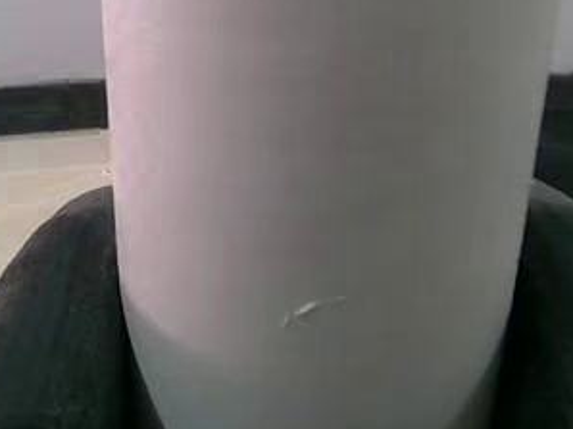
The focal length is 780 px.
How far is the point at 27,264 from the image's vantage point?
2.73 inches

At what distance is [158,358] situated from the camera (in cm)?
6.6

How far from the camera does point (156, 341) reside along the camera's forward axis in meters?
0.065

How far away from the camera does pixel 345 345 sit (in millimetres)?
61

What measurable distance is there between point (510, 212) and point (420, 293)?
1.0 centimetres

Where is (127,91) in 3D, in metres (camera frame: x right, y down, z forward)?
(-0.013, -0.010, 0.060)

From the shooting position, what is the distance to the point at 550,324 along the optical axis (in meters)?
0.065

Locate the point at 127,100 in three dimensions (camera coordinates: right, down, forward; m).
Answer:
(-0.013, -0.009, 0.060)

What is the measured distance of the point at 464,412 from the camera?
0.224 ft

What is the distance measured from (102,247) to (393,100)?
31 mm

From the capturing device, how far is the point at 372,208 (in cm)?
5.7

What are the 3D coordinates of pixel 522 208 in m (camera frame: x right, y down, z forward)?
(0.019, -0.001, 0.066)

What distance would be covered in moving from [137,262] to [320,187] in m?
0.018

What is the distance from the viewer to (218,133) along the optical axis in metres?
0.057

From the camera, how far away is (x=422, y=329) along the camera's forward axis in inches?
2.45

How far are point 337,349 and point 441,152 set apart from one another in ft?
0.056

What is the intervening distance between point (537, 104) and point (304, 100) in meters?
0.020
